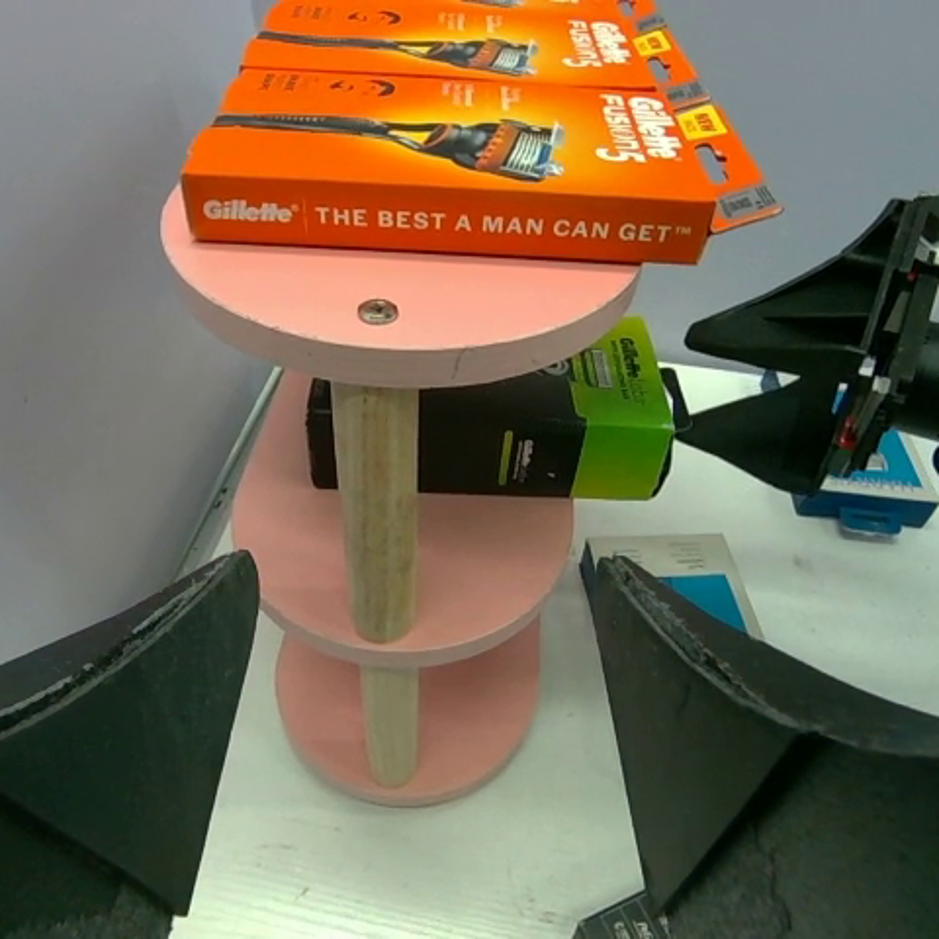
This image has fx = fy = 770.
In a selfie-style mirrored version of this photo, is the lowest orange pack at (310, 157) on the left side?
No
If a plate must go to the right of both the lowest orange pack at (310, 157) and the black-and-lime pack at (580, 429) in the image, which one must it go beside, the black-and-lime pack at (580, 429) or the lowest orange pack at (310, 157)?
The black-and-lime pack
If the black-and-lime pack at (580, 429) were moved farther out on its current side of the gripper, which way would it go in the image, left or right?
Right
